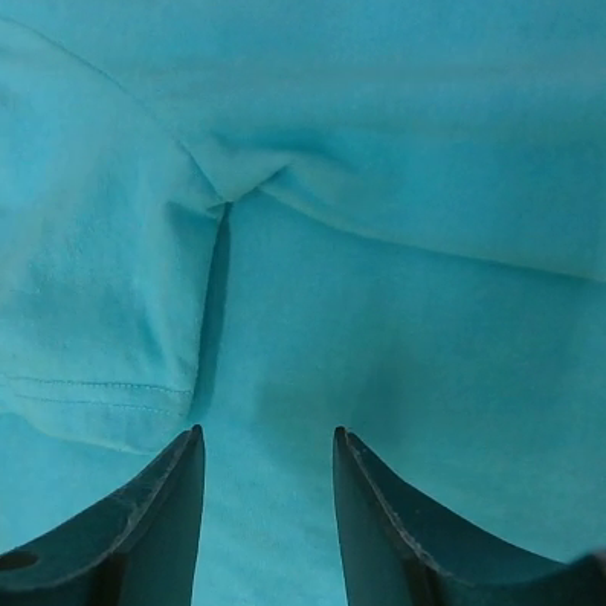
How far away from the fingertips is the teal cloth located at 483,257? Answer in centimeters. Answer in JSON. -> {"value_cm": 6.7}
